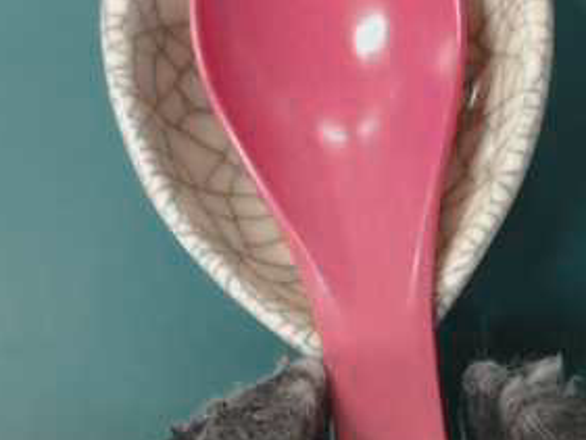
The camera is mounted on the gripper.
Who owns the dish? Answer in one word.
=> Unknown
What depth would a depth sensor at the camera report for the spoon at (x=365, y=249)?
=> Around 18.3 cm.
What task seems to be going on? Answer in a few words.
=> Placing or picking up a spoon
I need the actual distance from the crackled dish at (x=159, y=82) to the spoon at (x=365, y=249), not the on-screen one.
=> Around 3.8 cm.
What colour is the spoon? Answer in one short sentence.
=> The spoon is pink.
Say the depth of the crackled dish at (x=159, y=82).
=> Around 19.3 cm.
